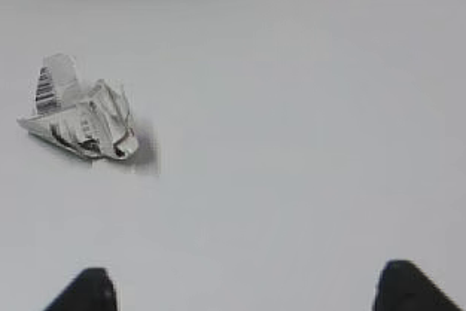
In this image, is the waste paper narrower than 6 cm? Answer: yep
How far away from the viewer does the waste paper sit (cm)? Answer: 41.9 cm
